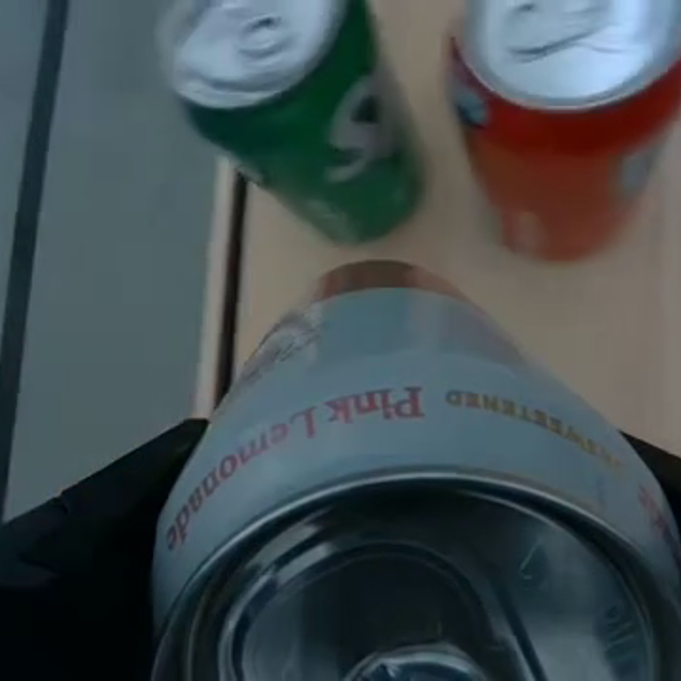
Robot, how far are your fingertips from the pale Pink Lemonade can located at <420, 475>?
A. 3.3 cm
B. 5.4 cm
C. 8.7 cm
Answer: B
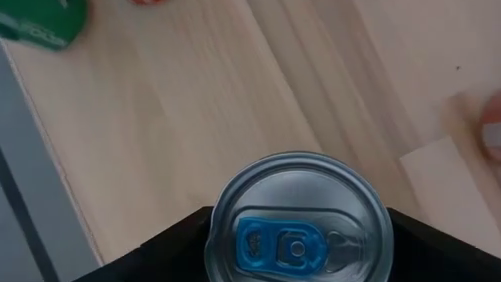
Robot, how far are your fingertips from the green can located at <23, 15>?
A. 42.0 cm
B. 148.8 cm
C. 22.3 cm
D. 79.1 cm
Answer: C
